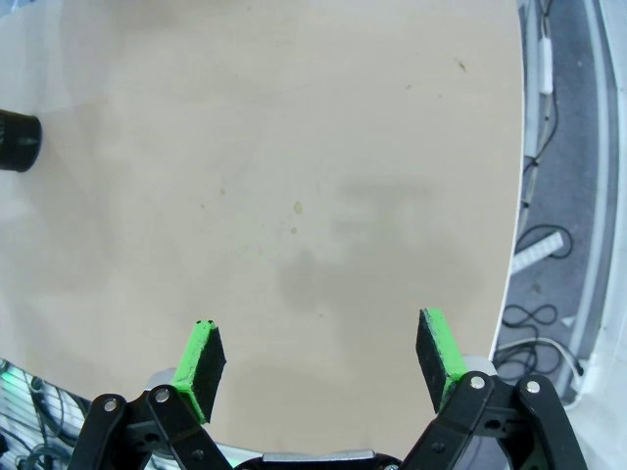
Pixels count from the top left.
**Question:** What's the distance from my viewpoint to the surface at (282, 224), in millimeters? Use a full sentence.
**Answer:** The estimated depth of the surface at (282, 224) from the camera is 348mm.

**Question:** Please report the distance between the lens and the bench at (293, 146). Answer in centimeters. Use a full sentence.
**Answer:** The bench at (293, 146) appears at a camera distance of 34.1cm.

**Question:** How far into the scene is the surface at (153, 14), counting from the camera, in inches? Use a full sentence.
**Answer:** From the lens, the surface at (153, 14) is about 13.2in away.

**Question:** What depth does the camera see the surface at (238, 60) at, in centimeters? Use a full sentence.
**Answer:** The camera is separated from the surface at (238, 60) by 33.6cm.

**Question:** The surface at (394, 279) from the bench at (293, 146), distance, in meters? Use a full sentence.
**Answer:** The surface at (394, 279) and the bench at (293, 146) sit about 0.166m from each other.

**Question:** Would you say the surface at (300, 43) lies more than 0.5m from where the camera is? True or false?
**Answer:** false

